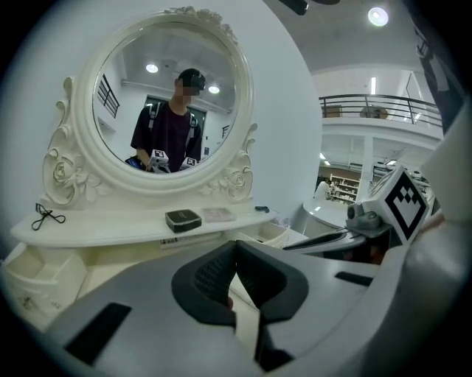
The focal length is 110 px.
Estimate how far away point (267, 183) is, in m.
0.584
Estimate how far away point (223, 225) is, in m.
0.264
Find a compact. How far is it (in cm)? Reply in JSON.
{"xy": [182, 219], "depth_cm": 21.3}
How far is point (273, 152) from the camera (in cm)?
56.9
